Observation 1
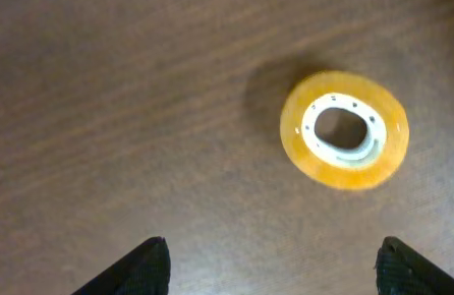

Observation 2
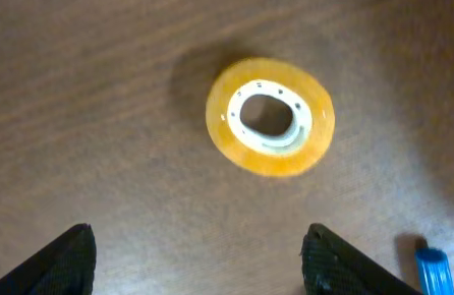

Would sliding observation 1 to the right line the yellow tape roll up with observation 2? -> no
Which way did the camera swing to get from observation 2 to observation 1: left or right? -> left
